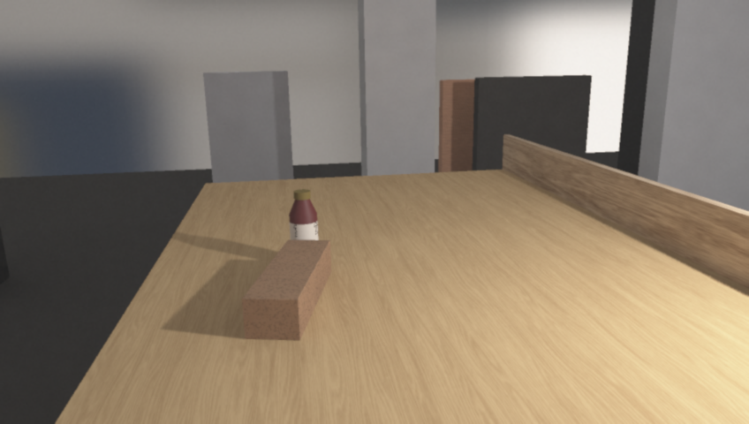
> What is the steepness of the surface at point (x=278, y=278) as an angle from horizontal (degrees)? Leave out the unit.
0
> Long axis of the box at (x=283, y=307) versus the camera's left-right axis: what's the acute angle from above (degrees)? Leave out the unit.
85
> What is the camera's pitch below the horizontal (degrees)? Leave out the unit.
15
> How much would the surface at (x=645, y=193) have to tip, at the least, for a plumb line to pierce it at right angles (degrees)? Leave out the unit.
90
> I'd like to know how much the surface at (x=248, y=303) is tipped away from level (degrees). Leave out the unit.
88
